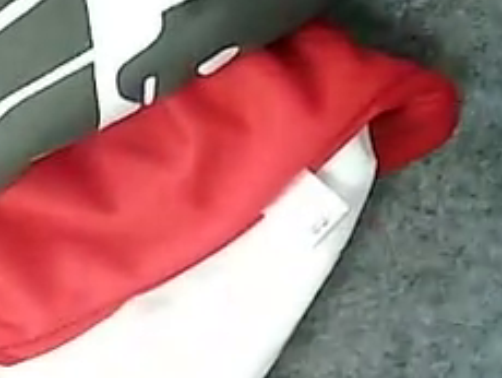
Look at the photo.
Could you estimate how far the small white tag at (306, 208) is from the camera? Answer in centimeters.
23.1 centimeters

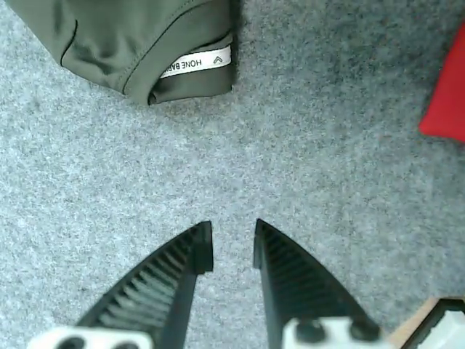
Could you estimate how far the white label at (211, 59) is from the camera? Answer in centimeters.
19.2 centimeters

